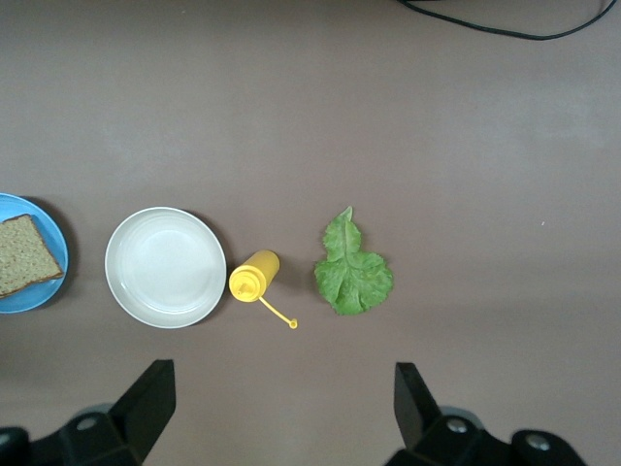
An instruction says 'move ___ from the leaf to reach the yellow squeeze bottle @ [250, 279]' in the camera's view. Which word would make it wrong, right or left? Right.
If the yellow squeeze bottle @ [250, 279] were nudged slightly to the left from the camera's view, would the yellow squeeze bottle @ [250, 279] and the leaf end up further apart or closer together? Further apart.
